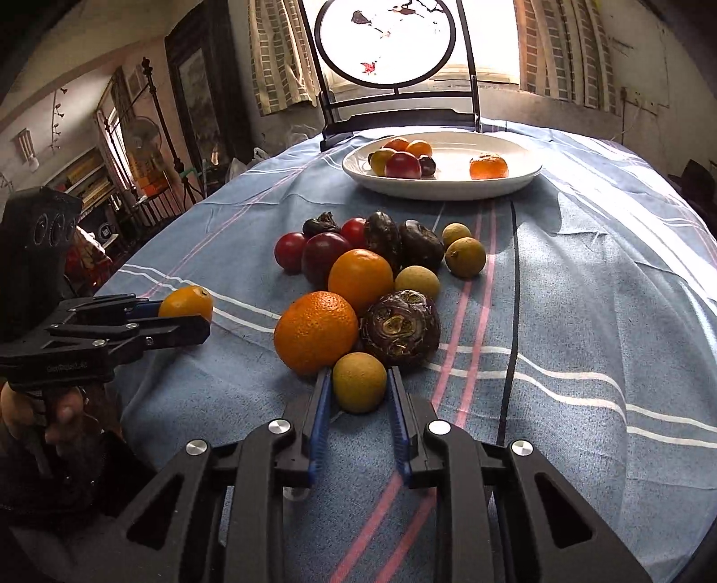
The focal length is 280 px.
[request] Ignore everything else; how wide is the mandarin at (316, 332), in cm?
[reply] 4.3 cm
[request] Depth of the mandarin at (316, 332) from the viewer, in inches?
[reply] 4.8 in
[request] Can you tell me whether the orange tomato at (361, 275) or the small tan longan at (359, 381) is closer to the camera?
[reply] the small tan longan
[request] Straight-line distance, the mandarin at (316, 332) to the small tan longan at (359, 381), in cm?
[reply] 2.9 cm
